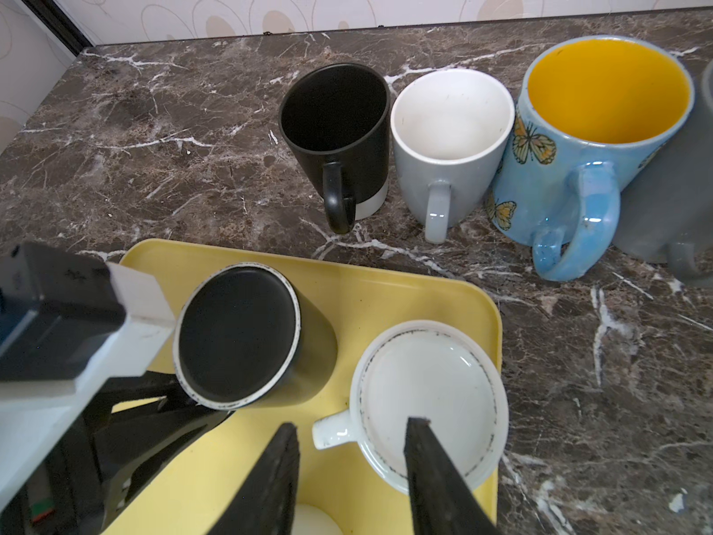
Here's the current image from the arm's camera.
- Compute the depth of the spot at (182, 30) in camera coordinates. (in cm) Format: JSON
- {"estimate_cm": 52.6}
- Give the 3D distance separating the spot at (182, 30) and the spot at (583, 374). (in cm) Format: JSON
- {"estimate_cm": 73.7}
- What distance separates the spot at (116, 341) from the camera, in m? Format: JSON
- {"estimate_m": 0.096}
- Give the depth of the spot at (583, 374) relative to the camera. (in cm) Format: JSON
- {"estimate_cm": 22.2}
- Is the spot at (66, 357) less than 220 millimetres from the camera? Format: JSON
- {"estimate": true}
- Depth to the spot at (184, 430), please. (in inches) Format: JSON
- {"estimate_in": 6.6}
